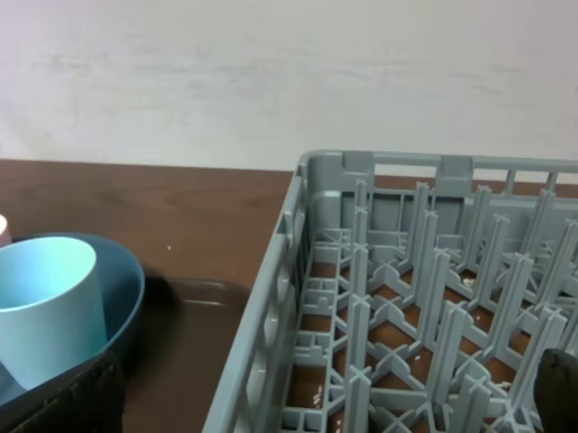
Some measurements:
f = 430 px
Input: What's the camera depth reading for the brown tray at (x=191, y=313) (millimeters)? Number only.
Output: 355
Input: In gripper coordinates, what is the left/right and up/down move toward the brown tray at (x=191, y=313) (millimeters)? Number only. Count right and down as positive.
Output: [-109, 138]
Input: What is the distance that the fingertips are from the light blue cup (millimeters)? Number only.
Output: 270
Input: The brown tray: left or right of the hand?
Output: left
